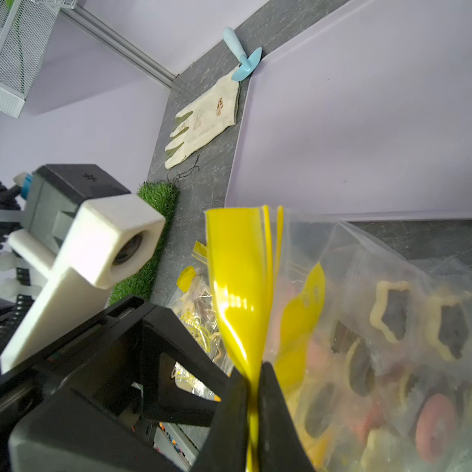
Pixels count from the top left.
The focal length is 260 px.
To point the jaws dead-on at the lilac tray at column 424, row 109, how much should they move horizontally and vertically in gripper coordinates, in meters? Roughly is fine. 0.16 meters right and 0.07 meters up
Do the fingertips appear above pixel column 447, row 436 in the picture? yes
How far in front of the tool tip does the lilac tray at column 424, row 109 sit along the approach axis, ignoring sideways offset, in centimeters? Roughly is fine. 21 centimeters
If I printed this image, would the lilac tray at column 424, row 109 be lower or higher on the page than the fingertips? higher
